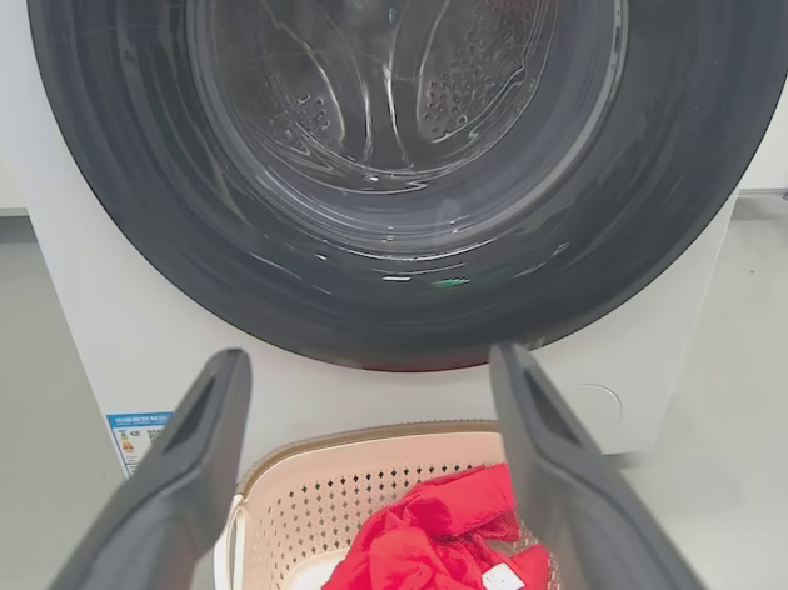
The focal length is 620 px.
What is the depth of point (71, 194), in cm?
45.5
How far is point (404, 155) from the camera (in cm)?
49.8
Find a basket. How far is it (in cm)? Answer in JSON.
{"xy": [330, 479], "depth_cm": 53.4}
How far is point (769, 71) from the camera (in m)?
0.356
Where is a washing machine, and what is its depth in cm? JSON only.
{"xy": [387, 51], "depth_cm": 46.1}
